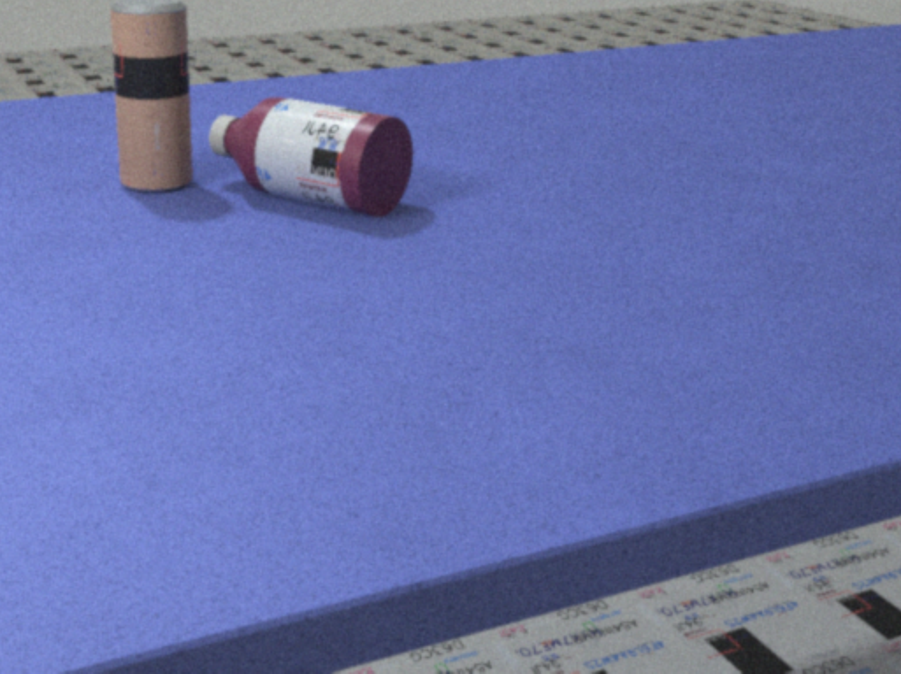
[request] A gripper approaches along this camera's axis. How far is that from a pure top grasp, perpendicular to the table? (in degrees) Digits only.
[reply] 66
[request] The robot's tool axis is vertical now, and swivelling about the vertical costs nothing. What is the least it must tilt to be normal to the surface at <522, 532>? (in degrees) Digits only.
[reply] 0
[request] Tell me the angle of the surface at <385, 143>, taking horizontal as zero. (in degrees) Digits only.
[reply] 90
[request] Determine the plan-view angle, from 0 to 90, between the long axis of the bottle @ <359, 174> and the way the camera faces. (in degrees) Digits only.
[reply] 61
